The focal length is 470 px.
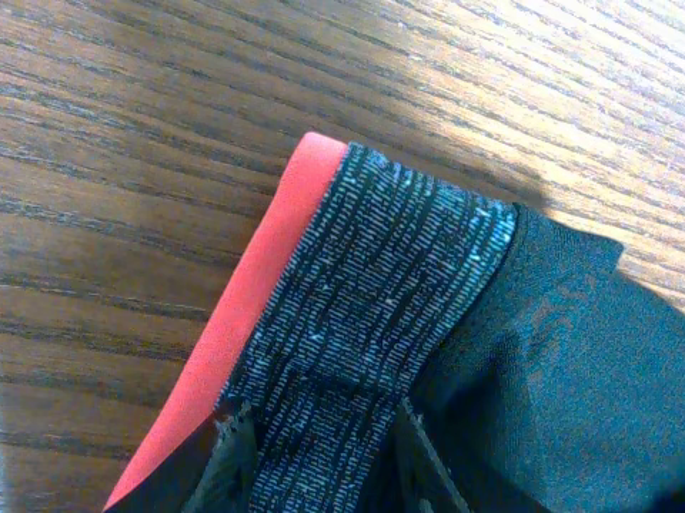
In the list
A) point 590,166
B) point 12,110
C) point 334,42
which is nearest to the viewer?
point 12,110

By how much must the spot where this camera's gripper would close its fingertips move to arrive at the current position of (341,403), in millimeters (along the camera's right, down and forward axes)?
(4, -3, 2)

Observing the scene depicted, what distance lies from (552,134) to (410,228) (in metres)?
0.065

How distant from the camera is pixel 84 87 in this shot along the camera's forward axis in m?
0.087

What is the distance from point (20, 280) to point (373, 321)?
6.7 cm

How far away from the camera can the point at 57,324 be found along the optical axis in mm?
85

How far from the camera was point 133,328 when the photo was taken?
90 mm

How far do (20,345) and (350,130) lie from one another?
0.263ft

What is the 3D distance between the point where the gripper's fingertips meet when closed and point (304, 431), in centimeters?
0.4

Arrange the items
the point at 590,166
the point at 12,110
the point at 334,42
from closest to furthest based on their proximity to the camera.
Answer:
the point at 12,110, the point at 334,42, the point at 590,166

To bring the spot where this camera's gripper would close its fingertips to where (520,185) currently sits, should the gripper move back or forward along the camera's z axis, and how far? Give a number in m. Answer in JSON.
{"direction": "forward", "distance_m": 0.030}

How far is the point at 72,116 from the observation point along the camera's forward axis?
0.282 ft

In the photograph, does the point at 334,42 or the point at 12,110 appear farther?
the point at 334,42

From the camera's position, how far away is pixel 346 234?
0.091 meters

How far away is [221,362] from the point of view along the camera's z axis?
0.296ft

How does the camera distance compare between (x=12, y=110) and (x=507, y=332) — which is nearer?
(x=12, y=110)

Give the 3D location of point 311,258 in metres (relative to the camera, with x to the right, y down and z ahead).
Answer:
(-0.006, 0.000, 0.091)

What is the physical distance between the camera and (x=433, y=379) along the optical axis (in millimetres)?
104

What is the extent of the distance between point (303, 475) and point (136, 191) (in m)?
0.067

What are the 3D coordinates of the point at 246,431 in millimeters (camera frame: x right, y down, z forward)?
(-18, 33, 87)

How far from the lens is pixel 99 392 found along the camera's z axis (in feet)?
0.287

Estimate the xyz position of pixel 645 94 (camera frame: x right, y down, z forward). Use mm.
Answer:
(93, -50, 144)

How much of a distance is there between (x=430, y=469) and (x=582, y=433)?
3.16 inches

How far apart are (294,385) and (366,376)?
15mm

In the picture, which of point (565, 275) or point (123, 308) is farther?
point (565, 275)

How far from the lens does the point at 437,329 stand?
100mm

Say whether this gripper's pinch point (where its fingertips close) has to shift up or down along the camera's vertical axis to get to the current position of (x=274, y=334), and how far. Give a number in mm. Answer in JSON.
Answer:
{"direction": "up", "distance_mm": 18}
